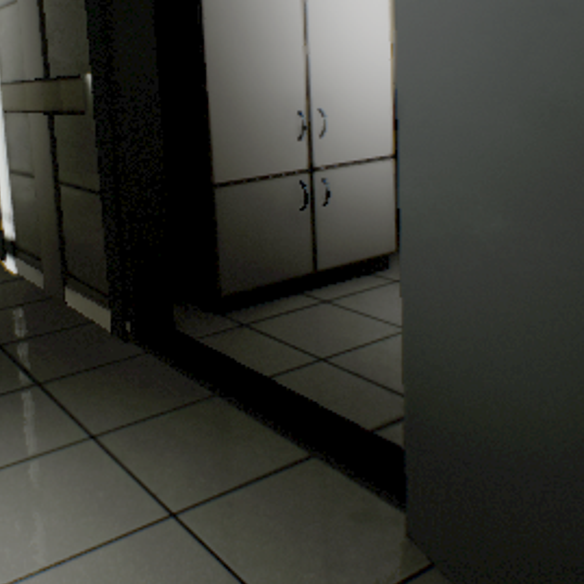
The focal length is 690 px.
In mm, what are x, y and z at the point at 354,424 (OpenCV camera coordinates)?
(169, 392, 2386)

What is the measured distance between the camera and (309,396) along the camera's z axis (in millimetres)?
2625

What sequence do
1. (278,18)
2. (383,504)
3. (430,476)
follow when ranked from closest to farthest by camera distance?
(430,476)
(383,504)
(278,18)

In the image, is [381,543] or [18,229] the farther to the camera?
[18,229]

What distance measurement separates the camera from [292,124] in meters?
3.39

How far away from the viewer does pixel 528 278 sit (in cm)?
132

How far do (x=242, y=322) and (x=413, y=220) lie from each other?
1.83 m

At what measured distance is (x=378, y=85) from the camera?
372 cm

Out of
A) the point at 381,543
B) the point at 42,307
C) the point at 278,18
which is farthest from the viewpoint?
the point at 42,307

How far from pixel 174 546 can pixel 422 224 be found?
39.2 inches

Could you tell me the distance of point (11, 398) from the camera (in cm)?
255

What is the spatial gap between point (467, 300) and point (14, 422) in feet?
5.38

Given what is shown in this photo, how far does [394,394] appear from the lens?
2.66 m

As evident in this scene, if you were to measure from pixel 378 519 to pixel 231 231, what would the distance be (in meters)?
1.64

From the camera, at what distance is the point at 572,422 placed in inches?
51.4

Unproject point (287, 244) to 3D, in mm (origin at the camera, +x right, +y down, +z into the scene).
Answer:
(-42, -255, 3537)

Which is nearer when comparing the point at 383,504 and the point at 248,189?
the point at 383,504

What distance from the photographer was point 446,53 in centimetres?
137

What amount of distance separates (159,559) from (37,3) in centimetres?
259

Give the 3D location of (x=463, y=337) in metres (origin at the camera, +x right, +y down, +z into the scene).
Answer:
(0.32, 0.07, 1.51)

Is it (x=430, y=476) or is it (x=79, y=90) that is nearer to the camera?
(x=430, y=476)

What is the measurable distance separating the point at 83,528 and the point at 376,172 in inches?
100.0

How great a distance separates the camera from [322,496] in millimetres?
2066
